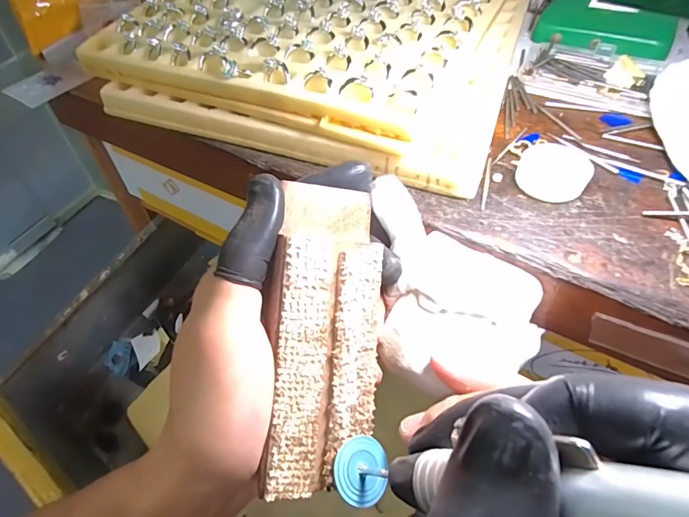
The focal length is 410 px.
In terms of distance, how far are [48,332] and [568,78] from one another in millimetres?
491

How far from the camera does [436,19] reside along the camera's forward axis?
26.9 centimetres

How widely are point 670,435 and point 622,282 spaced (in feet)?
0.356

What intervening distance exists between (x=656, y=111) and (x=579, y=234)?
11.0 centimetres

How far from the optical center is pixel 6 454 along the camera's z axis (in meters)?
0.314

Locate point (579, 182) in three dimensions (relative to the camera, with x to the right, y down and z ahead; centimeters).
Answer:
(11.7, -3.9, 21.3)

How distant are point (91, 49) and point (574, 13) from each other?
0.360 metres

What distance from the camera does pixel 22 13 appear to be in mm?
283

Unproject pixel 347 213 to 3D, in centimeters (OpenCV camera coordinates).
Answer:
(0.1, -2.2, 19.1)

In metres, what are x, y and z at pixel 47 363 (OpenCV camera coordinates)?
(-0.301, 0.107, 0.392)

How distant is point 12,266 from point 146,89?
4.724 ft

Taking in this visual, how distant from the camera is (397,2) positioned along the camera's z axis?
0.285 metres

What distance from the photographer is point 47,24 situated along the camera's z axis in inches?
11.93

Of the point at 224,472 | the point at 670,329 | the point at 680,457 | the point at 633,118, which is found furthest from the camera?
the point at 633,118

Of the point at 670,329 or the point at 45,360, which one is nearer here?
the point at 670,329

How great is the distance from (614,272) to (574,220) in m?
0.032

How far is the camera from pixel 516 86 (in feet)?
0.914

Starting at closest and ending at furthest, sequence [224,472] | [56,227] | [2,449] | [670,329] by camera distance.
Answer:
[224,472] → [670,329] → [2,449] → [56,227]

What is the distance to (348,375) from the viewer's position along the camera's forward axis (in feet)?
0.578

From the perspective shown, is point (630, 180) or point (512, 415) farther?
point (630, 180)

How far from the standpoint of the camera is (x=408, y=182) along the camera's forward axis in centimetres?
22.1

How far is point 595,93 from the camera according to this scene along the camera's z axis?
26.6 cm
